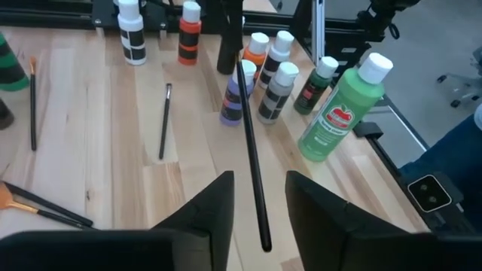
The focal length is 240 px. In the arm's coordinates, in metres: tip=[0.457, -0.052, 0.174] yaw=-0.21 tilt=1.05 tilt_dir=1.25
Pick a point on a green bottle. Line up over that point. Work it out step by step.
Green bottle: pixel (358, 90)
Going straight down, the gripper lands at: (220, 270)
Offset right in the image ≈ 0.129 m
Offset up in the image ≈ 0.153 m
Image right, in the arm's axes = (cos(yaw), sin(yaw)) = (cos(-0.21), sin(-0.21)) = (0.978, -0.208)
Image up, in the arm's axes = (-sin(yaw), cos(yaw)) = (0.208, 0.978)
Move = offset right × image right + offset up × image up = 0.129 × (0.978, -0.208) + 0.153 × (0.208, 0.978) = (0.158, 0.123) m
New position = tip + move = (0.457, -0.052) + (0.158, 0.123) = (0.615, 0.071) m
Length of the move = √(0.158² + 0.123²) = 0.200 m
Already lined up (within 0.02 m)? 0.200 ≥ 0.02, so no
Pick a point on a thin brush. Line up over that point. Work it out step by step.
Thin brush: pixel (32, 57)
Going straight down, the gripper lands at: (220, 270)
Offset right in the image ≈ -0.302 m
Offset up in the image ≈ 0.270 m
Image right, in the arm's axes = (cos(yaw), sin(yaw)) = (cos(-0.21), sin(-0.21)) = (0.978, -0.208)
Image up, in the arm's axes = (-sin(yaw), cos(yaw)) = (0.208, 0.978)
Move = offset right × image right + offset up × image up = -0.302 × (0.978, -0.208) + 0.270 × (0.208, 0.978) = (-0.239, 0.327) m
New position = tip + move = (0.457, -0.052) + (-0.239, 0.327) = (0.218, 0.275) m
Length of the move = √((-0.239)² + 0.327²) = 0.405 m
Already lined up (within 0.02 m)? 0.405 ≥ 0.02, so no
